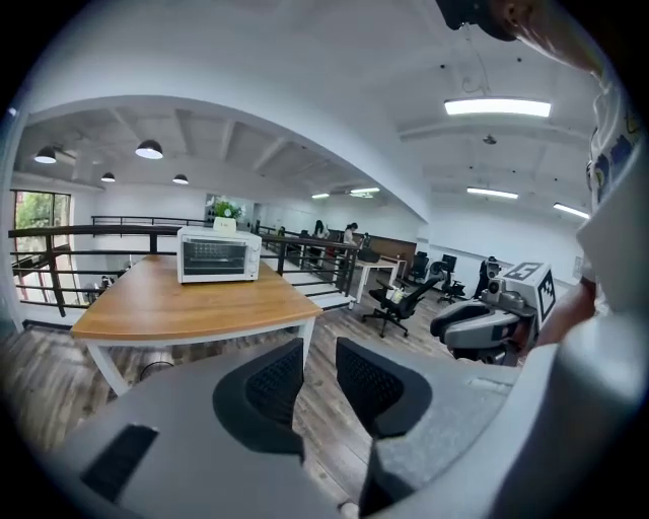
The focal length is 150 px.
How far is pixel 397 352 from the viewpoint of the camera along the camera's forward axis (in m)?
0.072

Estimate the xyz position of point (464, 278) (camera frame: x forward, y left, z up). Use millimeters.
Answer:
(3747, -4396, -581)

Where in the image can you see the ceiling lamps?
[148,151]

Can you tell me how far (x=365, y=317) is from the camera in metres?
2.283

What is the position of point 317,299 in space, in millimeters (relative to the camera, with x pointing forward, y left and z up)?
(2331, 89, -623)

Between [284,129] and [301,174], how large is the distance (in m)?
4.637

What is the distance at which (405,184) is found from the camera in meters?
3.133

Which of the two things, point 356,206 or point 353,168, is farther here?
point 356,206

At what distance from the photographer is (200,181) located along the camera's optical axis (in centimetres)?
423.4

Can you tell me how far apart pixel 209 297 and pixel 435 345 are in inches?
103.27

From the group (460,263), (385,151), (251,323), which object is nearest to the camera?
(251,323)

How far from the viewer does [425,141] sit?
94.64 inches

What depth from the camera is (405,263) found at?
5.183 metres

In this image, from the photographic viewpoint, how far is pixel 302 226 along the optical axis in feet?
19.317

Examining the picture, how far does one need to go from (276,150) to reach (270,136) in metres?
0.597

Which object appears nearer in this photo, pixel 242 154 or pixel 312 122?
pixel 312 122

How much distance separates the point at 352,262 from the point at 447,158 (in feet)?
11.317

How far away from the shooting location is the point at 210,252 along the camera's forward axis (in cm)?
68.7
